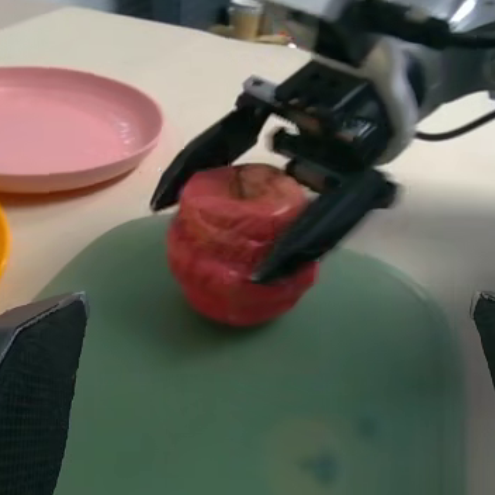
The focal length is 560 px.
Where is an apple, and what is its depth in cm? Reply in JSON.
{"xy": [236, 208], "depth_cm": 23.7}
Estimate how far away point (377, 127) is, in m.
0.252
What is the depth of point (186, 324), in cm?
27.5
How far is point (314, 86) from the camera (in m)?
0.262
